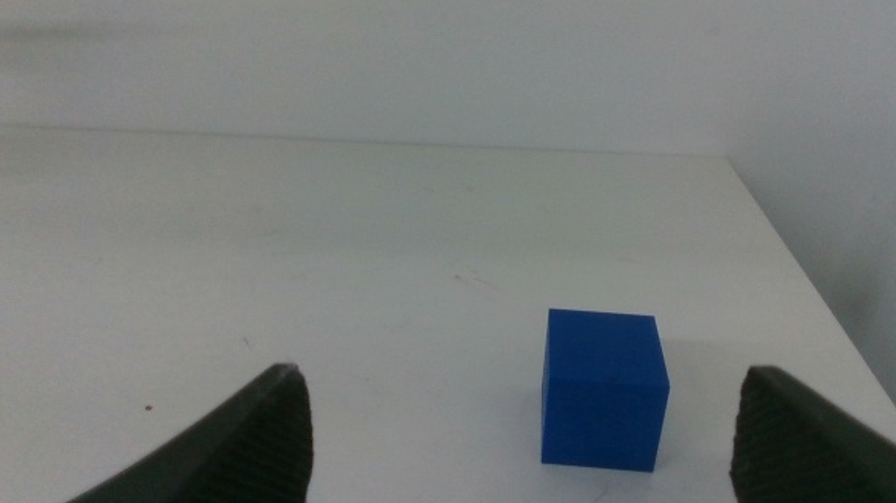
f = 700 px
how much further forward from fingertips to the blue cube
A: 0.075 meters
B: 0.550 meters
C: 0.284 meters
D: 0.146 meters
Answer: D
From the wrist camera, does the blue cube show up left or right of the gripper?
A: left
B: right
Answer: B
